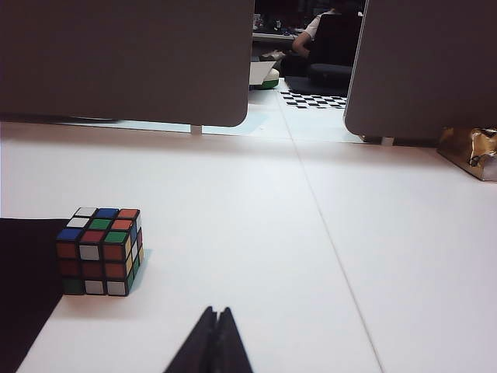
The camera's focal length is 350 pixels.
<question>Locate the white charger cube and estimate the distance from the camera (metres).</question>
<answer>Not in frame.</answer>
<question>Give a pixel on a cube, and its distance along the optical axis in metres.</question>
<answer>(x=98, y=250), 0.295 metres</answer>
